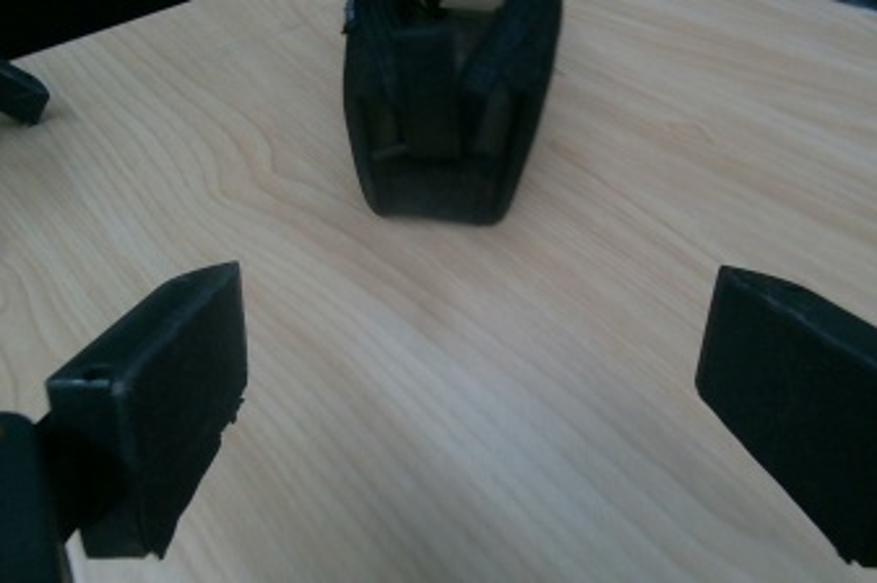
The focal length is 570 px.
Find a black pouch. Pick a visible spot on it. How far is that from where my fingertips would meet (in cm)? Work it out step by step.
Where the fingertips would meet: at (460, 303), depth ≈ 11.2 cm
Black pouch: at (448, 68), depth ≈ 17.2 cm
Ahead = object depth - fingertip depth = 17.2 - 11.2 = 6.0 cm
Right of the fingertips ≈ 0.1 cm
Down from the fingertips ≈ -6.8 cm
Straight-line distance = √(ahead² + right² + down²) = √(6.0² + 0.1² + (-6.8)²) = 9.1 cm
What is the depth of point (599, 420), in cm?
17.2
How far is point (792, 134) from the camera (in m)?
0.266
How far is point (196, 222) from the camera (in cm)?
23.5
